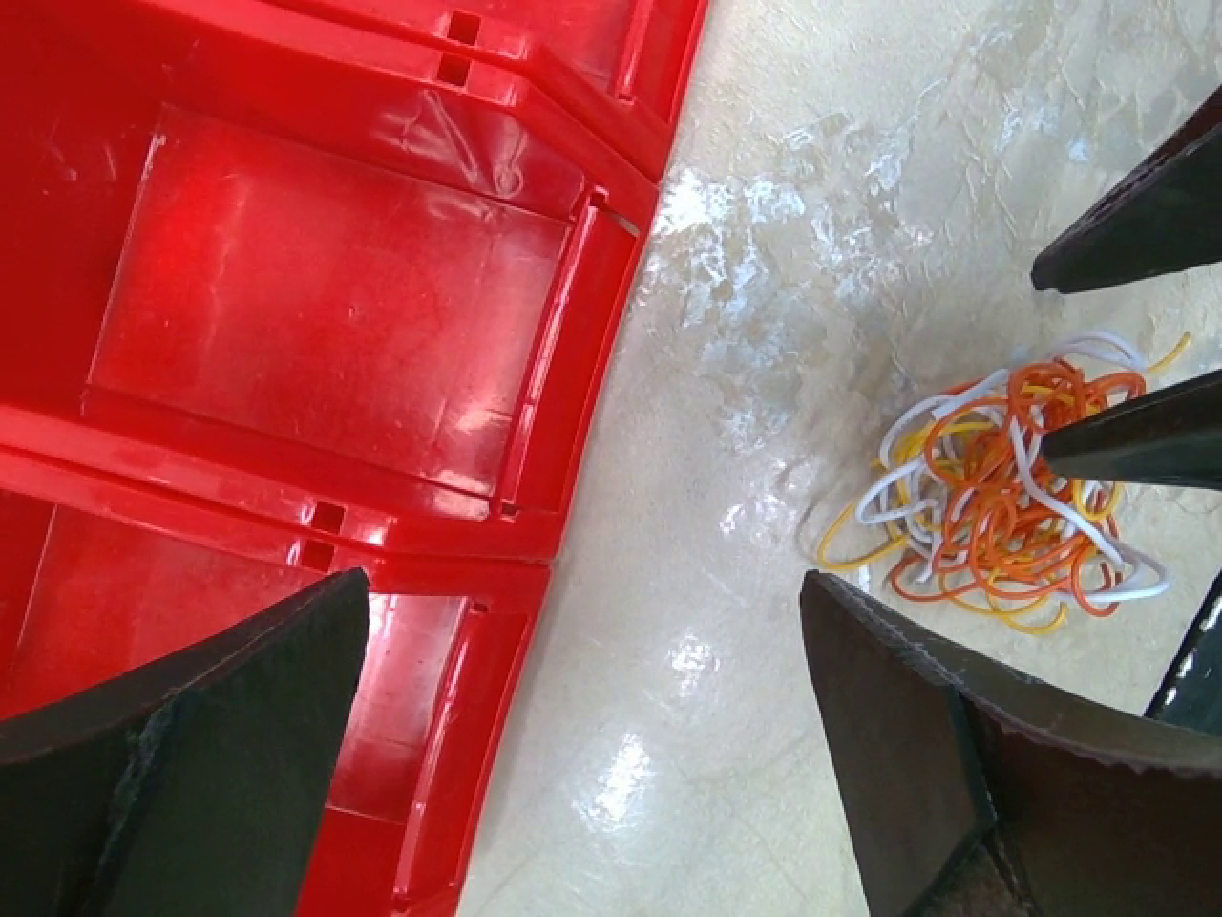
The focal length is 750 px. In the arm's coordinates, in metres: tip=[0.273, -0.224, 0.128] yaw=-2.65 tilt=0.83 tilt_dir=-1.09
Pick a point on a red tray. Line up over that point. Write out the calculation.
Red tray: pixel (319, 258)
Going straight down, the gripper lands at: (592, 531)
Offset right in the picture: about -0.093 m
Offset up in the picture: about 0.094 m
Picture right, in the arm's axes = (cos(yaw), sin(yaw)) = (cos(-2.65), sin(-2.65)) = (-0.882, -0.472)
Picture up, in the arm's axes = (-sin(yaw), cos(yaw)) = (0.472, -0.882)
Move = offset right * picture right + offset up * picture up = -0.093 * (-0.882, -0.472) + 0.094 * (0.472, -0.882) = (0.126, -0.039) m
Goal = tip + move = (0.273, -0.224) + (0.126, -0.039) = (0.399, -0.263) m
Length of the move = sqrt(0.126^2 + (-0.039)^2) = 0.132 m
Lined up before moving (within 0.02 m)? 0.132 >= 0.02, so no
